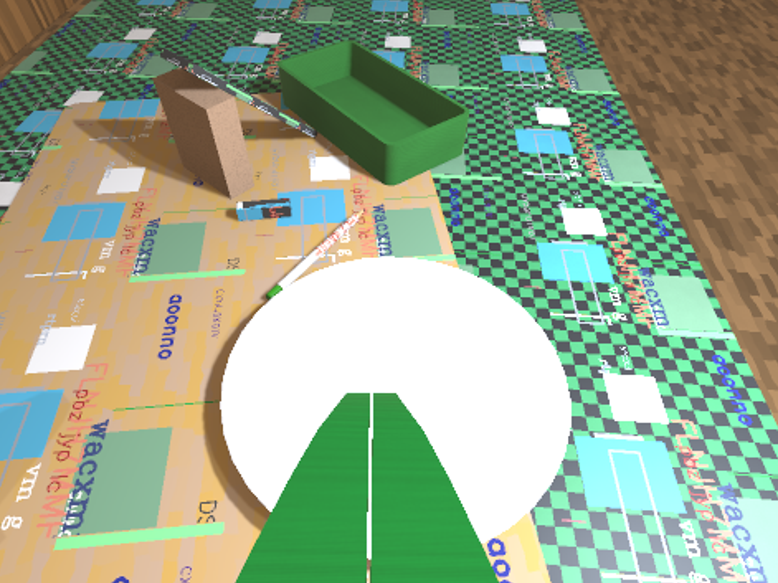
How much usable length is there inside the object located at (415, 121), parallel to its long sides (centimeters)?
22.2 cm
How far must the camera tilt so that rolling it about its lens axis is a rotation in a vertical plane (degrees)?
48°
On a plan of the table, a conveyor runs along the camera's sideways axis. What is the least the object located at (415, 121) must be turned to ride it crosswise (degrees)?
40°
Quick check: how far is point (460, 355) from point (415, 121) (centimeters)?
34.7 cm
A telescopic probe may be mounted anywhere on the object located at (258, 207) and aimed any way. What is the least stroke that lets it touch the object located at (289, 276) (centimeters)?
5.2 cm
